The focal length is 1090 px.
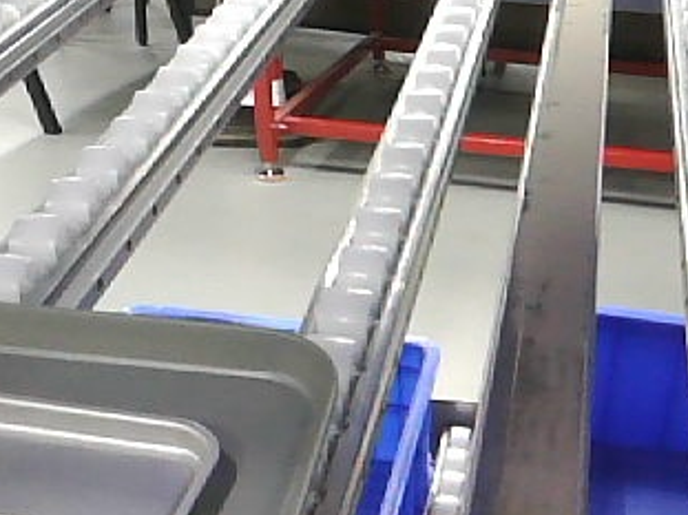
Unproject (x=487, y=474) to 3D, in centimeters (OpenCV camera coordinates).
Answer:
(4.8, 7.3, 36.4)

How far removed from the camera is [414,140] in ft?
2.059

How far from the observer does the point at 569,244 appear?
46.5cm

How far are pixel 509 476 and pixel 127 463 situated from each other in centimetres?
12.5

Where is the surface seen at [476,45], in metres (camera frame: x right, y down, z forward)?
(0.092, -0.148, 0.762)

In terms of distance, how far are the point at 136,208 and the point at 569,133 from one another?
9.11 inches

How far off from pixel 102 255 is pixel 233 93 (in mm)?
201

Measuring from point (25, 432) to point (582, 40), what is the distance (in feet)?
1.330

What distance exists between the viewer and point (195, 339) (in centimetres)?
40.3

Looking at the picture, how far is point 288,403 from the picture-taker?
1.277 ft

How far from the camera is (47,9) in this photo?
80.9 cm

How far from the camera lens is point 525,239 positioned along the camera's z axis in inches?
18.98

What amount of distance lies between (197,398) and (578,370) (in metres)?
0.142

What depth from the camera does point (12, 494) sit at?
361 millimetres

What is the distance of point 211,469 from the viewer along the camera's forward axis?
0.359m

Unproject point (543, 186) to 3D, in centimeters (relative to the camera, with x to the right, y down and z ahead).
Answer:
(9.5, -3.4, 51.8)

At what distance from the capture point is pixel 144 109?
65.4 centimetres
